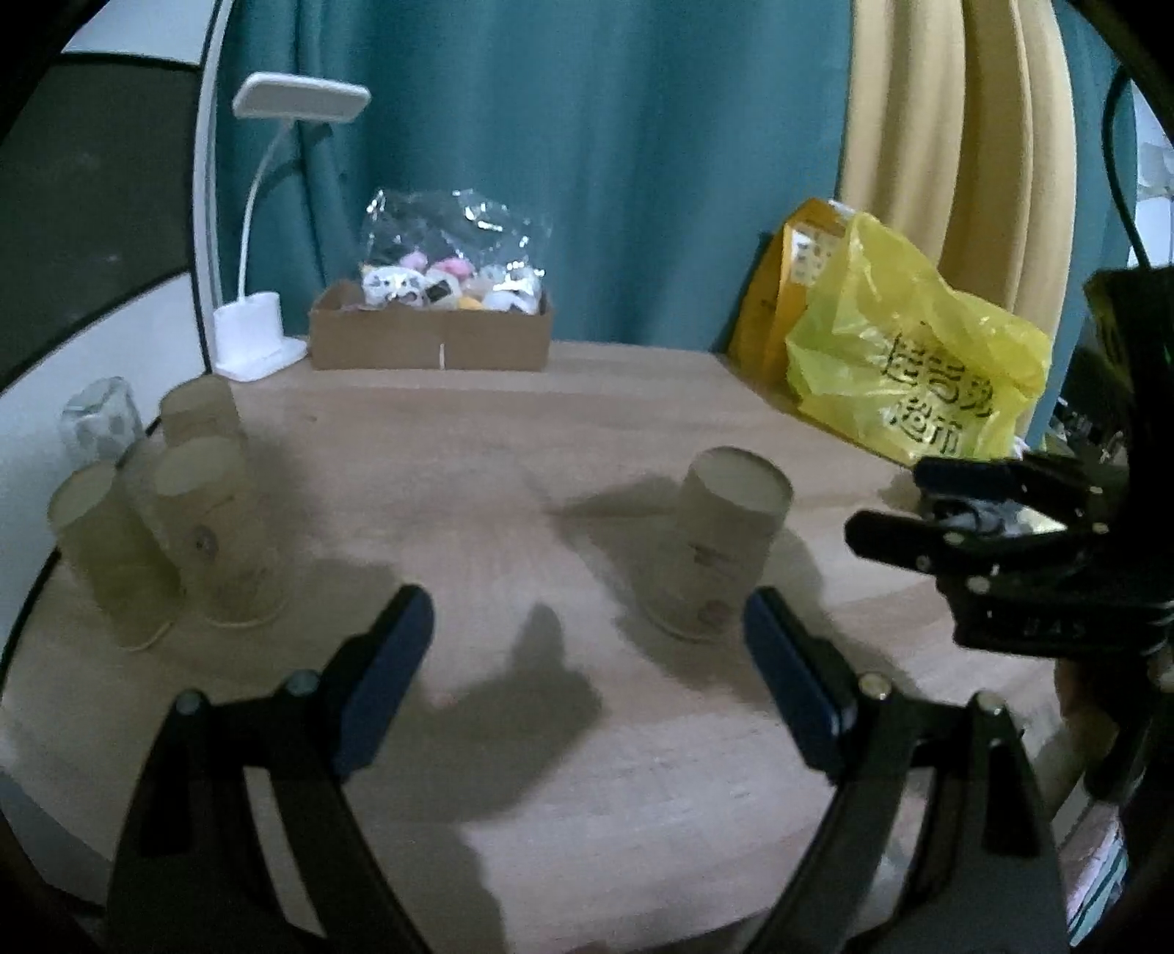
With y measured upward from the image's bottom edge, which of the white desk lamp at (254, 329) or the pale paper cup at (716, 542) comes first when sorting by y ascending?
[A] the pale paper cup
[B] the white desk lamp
A

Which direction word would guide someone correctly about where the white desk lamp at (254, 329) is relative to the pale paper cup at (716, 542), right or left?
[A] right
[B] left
B

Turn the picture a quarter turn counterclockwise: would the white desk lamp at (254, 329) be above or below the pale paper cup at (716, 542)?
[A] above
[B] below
B

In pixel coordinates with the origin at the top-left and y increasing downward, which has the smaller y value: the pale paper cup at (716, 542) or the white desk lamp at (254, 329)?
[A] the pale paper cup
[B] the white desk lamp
B

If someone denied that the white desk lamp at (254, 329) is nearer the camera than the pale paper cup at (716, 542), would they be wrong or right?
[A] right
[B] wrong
A

